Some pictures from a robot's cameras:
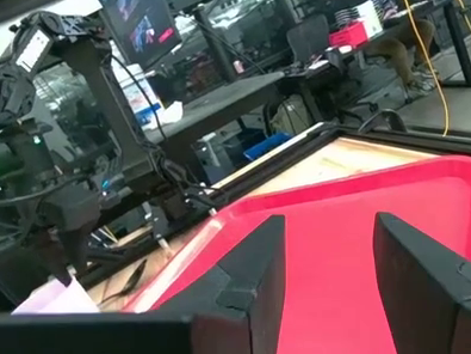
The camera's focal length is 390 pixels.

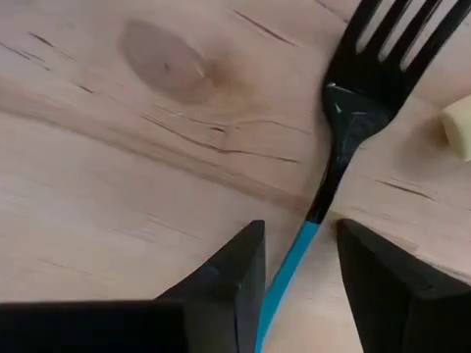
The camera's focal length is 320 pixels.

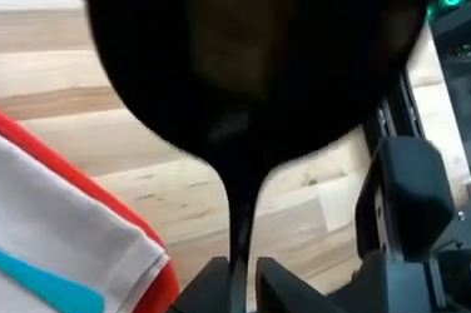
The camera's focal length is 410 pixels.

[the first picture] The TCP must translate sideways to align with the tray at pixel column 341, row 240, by 5 cm right.
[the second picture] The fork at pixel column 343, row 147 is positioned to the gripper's right.
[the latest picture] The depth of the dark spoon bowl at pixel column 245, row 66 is 9 cm.
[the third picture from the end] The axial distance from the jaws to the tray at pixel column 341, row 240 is 31 cm.
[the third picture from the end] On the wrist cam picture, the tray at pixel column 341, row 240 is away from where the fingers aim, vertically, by 20 cm down.
